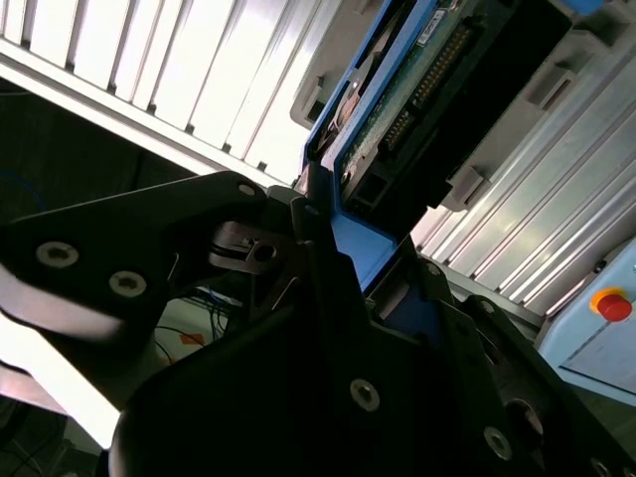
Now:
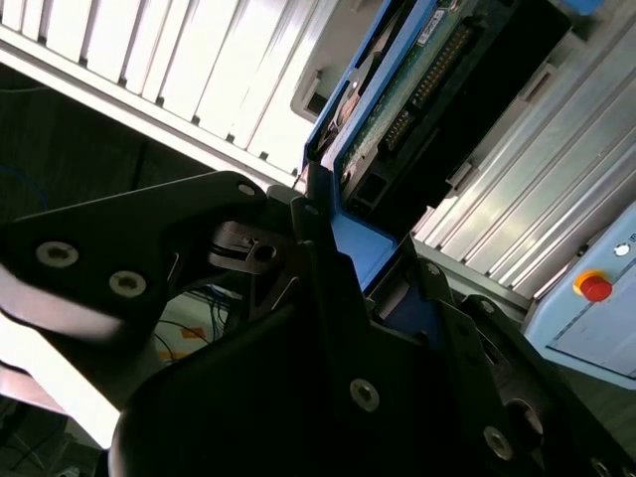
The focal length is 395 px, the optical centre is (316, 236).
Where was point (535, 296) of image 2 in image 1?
[547, 313]
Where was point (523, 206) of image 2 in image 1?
[537, 218]
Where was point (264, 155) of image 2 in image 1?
[263, 166]
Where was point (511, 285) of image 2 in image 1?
[522, 301]
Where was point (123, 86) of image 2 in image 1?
[112, 93]
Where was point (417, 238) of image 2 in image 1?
[424, 252]
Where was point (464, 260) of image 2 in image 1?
[473, 276]
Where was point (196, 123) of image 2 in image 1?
[190, 132]
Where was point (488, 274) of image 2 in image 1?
[498, 290]
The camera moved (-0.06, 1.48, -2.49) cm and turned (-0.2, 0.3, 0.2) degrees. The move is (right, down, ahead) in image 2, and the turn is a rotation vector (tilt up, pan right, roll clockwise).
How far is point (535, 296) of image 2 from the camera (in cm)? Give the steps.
In image 1: (547, 313)
Lens distortion: small
Without the rotation = (547, 313) rotated by (0.2, -0.3, -0.2) degrees = (544, 311)
Disparity in y = 311 − 296 = 15 px
Pixels from centre = 311 − 236 = 75 px
Depth = (focal length × move down − pixels from centre × move ahead) / disparity = (395 × 1.48 − 75 × (-2.49)) / 15 = (584.6 − (-186.75)) / 15 = 771.35 / 15 = 51.4 cm
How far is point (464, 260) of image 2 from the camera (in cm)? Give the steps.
In image 1: (473, 276)
Lens distortion: small
Without the rotation = (473, 276) rotated by (0.2, -0.3, -0.2) degrees = (471, 274)
Disparity in y = 274 − 260 = 14 px
Pixels from centre = 274 − 236 = 38 px
Depth = (focal length × move down − pixels from centre × move ahead) / disparity = (395 × 1.48 − 38 × (-2.49)) / 14 = (584.6 − (-94.62)) / 14 = 679.22 / 14 = 48.5 cm
